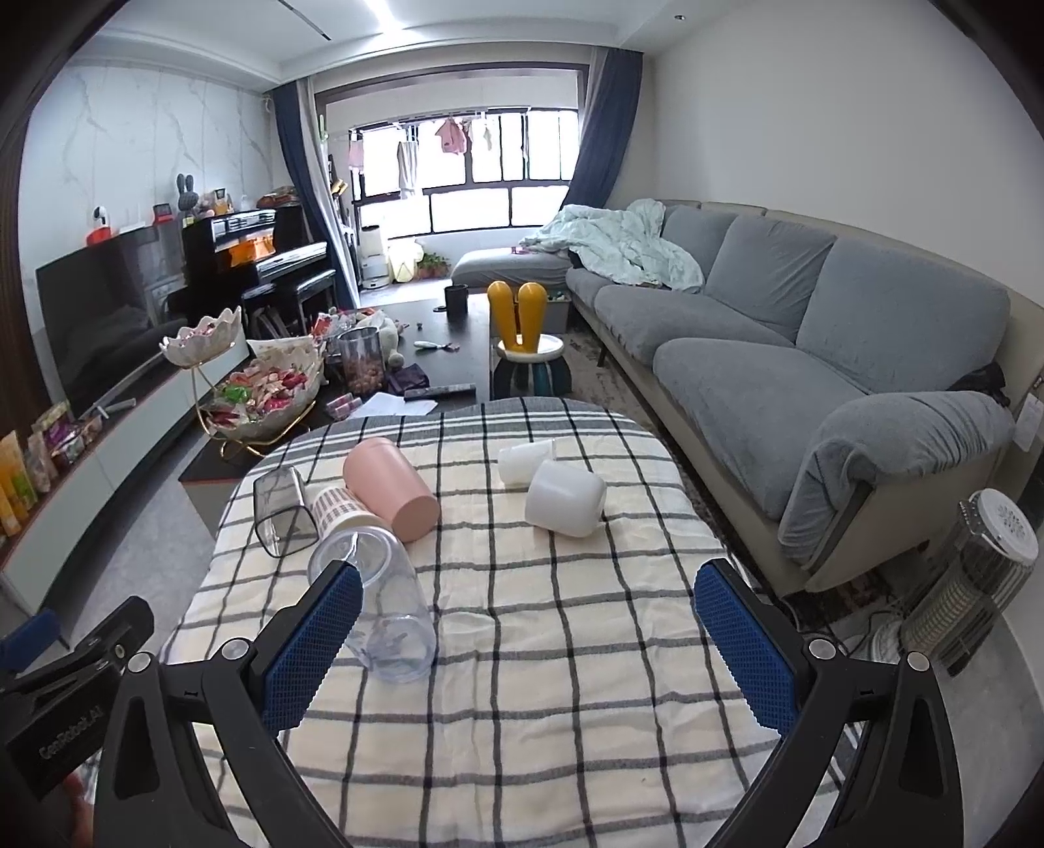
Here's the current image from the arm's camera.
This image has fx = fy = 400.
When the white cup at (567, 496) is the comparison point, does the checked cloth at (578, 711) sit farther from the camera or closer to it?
Closer.

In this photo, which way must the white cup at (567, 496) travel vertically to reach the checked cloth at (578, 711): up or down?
Down.

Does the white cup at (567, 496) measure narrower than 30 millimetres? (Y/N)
N.

